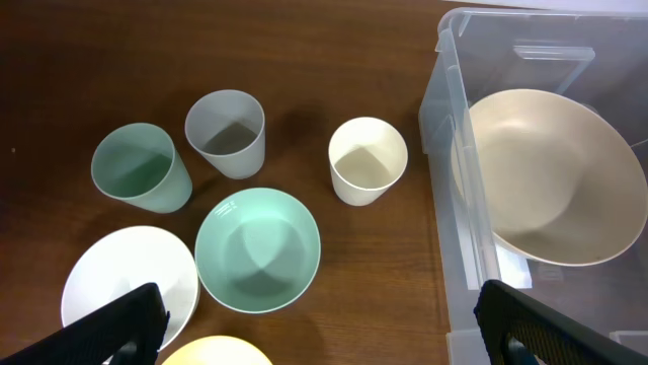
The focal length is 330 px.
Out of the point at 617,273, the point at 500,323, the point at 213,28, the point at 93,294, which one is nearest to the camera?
the point at 500,323

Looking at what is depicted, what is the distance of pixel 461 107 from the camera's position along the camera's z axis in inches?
10.96

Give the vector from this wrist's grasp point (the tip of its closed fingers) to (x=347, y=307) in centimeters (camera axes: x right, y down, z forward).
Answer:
(2.5, 9.5, 24.7)

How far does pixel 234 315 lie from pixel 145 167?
0.19 m

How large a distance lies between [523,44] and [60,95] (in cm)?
56.9

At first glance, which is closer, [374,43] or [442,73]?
[442,73]

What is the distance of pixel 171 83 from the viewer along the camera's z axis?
442 mm

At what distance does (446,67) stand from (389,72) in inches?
6.68

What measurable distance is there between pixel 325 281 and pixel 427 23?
411mm

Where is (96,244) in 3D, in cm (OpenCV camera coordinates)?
(-21.8, 5.8, 31.1)

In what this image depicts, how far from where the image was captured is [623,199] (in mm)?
319

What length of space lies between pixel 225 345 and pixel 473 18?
0.39 metres

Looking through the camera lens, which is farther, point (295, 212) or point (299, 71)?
point (299, 71)

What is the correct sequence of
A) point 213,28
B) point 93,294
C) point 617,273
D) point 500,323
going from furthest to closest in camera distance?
point 213,28 > point 617,273 > point 93,294 > point 500,323

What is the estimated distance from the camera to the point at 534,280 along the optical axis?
359 mm

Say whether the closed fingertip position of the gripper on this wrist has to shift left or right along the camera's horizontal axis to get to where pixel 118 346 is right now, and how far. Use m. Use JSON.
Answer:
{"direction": "left", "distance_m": 0.046}

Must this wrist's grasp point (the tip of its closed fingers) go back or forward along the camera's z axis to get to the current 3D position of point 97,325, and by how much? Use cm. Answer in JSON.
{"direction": "back", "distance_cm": 2.7}

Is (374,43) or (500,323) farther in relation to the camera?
(374,43)

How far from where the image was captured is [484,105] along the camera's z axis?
37.7 cm

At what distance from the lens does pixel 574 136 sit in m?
0.37

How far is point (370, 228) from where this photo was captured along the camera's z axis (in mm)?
376

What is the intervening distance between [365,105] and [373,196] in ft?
0.51

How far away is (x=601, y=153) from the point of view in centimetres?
34.7

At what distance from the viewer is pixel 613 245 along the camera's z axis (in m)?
0.30

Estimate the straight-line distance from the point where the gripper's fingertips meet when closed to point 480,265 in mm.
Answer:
187

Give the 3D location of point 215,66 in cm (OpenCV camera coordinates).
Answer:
(-15.3, -16.3, 45.6)

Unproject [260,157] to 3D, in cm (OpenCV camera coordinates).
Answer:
(-7.2, -2.9, 36.7)
